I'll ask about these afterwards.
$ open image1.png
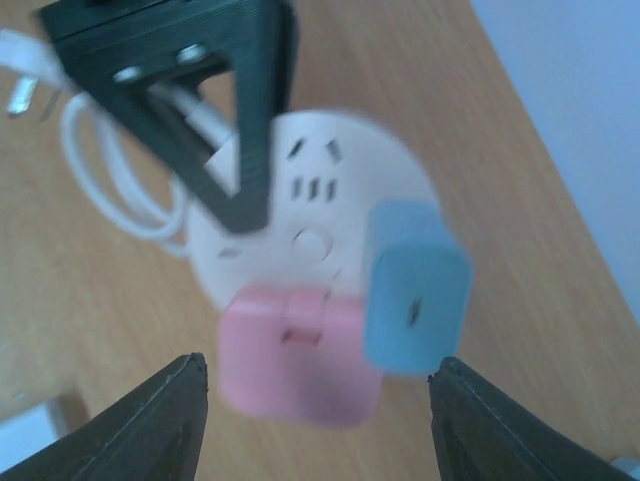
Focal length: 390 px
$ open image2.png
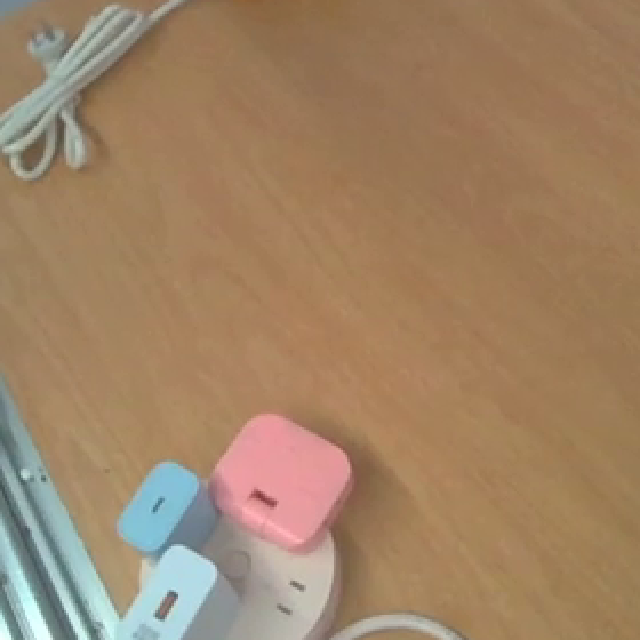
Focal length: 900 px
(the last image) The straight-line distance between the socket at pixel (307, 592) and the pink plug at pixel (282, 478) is 2.2 inches.
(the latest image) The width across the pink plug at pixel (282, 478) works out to 2.5 inches.
